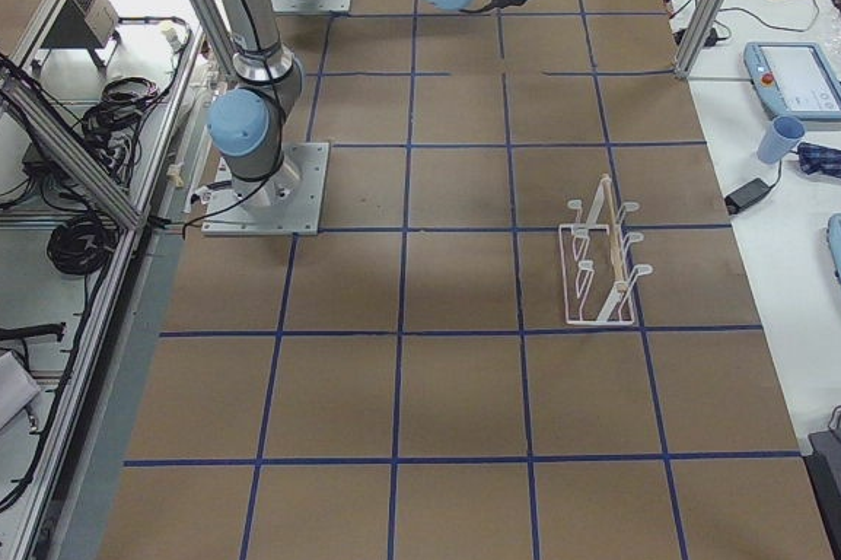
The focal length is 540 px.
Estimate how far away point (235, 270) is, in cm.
112.9
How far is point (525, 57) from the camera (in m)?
1.447
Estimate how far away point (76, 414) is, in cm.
165.9
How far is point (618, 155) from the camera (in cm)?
127.6
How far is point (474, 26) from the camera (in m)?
1.511
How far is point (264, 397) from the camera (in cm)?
100.1
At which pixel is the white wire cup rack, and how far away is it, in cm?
(599, 277), 111.3 cm
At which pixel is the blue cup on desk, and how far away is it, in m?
(784, 131), 1.303 m
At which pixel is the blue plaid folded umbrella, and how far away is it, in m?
(812, 158), 1.331 m
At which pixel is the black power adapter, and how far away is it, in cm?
(751, 191), 129.1 cm
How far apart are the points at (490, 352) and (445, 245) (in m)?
0.257
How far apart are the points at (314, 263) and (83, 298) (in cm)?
118.4
